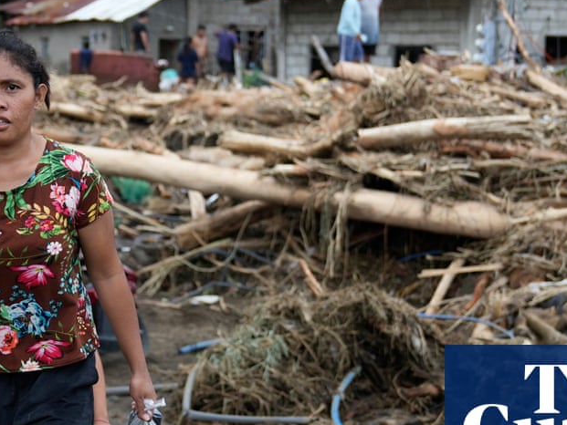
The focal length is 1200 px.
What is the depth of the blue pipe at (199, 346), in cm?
752.5
